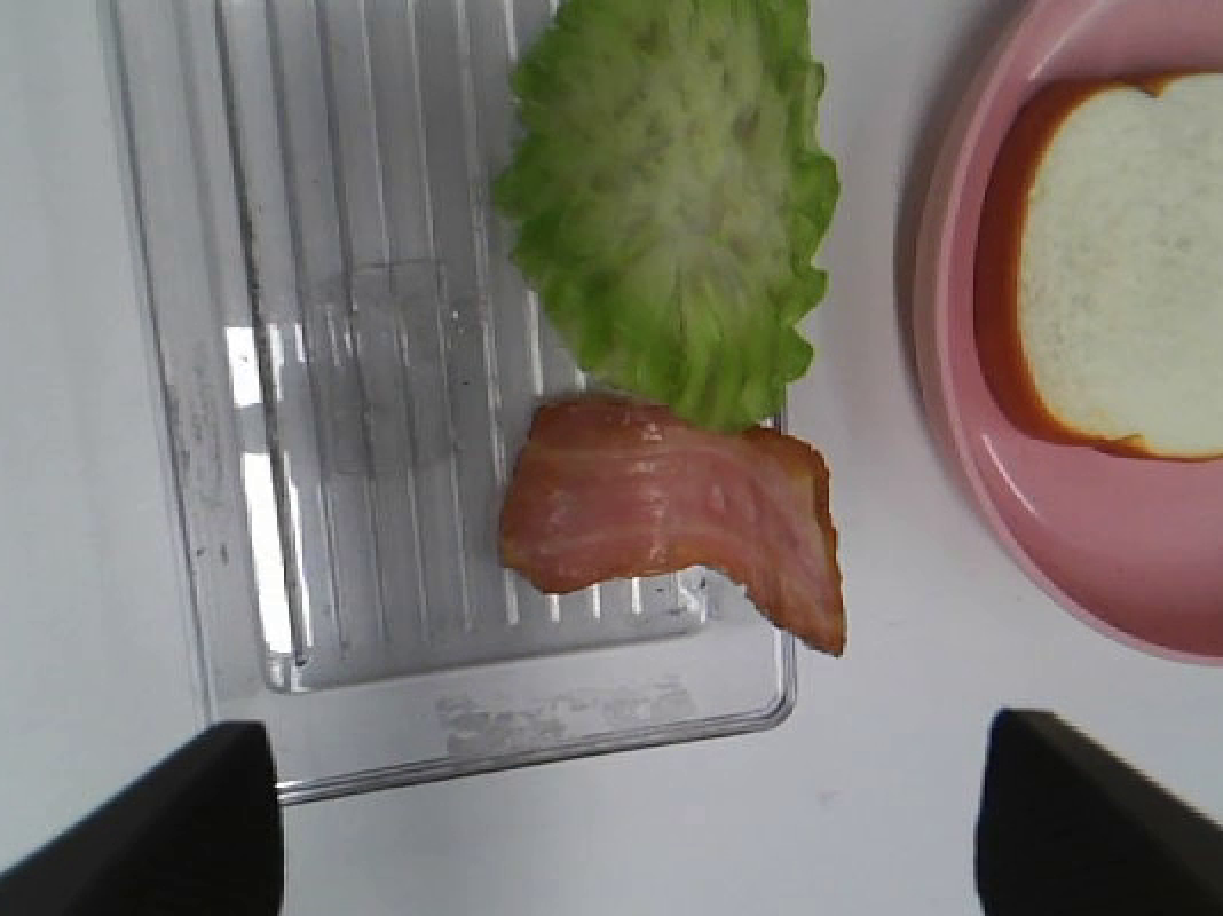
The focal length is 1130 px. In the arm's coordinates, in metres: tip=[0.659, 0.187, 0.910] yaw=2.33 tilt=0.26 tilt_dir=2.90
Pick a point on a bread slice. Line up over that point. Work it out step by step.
Bread slice: pixel (1169, 275)
Spot straight below the gripper: (462, 472)
Gap right in the image ≈ 0.182 m
Gap up in the image ≈ 0.052 m
Image right, in the arm's axes = (cos(yaw), sin(yaw)) = (cos(2.33), sin(2.33)) = (-0.688, 0.725)
Image up, in the arm's axes = (-sin(yaw), cos(yaw)) = (-0.725, -0.688)
Move = gap right * image right + gap up * image up = 0.182 * (-0.688, 0.725) + 0.052 * (-0.725, -0.688) = (-0.163, 0.096) m
Goal = tip + move = (0.659, 0.187) + (-0.163, 0.096) = (0.496, 0.283) m
Length of the move = sqrt((-0.163)^2 + 0.096^2) = 0.189 m
Lined up to begin with (within 0.02 m)? 0.189 >= 0.02, so no
